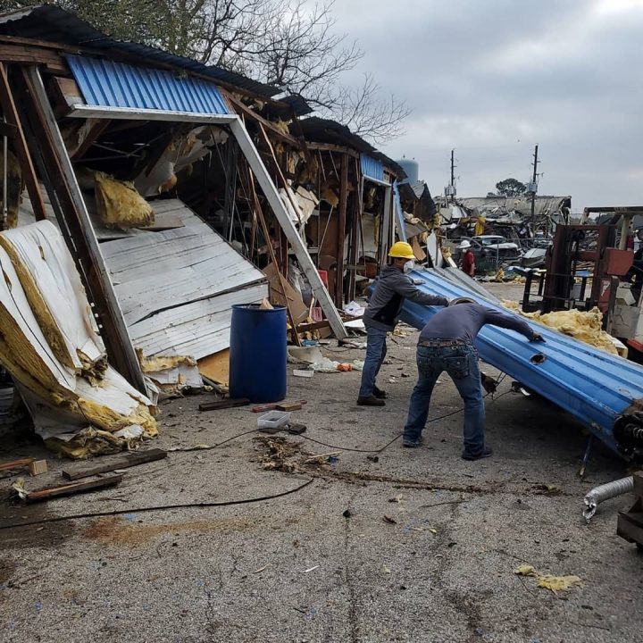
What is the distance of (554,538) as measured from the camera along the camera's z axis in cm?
379

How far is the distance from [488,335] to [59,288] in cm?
373

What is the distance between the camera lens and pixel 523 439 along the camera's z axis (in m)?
5.75

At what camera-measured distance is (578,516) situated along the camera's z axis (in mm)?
4086

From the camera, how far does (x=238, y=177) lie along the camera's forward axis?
975 cm

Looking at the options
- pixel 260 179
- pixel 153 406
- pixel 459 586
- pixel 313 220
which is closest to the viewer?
pixel 459 586

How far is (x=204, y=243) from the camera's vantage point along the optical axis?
8.84 m

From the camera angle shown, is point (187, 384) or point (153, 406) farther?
point (187, 384)

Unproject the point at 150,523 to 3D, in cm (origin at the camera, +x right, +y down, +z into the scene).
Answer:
(-102, 120, 389)

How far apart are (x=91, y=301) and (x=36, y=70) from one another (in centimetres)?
219

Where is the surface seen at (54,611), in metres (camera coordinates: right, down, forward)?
(-1.21, 1.31, 2.97)

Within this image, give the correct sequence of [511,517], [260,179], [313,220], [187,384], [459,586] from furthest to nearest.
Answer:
[313,220] > [260,179] > [187,384] > [511,517] > [459,586]

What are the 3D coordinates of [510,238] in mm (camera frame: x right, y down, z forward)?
(10025, -4385, 34750)

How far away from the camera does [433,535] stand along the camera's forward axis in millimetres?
3801

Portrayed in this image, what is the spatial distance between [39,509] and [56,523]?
0.28 meters

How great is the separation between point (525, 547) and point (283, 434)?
2583 millimetres

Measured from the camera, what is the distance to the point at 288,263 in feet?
37.6

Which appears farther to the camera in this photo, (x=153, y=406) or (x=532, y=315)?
(x=532, y=315)

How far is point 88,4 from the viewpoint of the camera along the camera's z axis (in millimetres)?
13227

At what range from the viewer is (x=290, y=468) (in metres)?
4.88

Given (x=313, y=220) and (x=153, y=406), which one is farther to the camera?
(x=313, y=220)

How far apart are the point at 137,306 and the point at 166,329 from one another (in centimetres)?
42

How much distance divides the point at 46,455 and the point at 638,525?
414cm
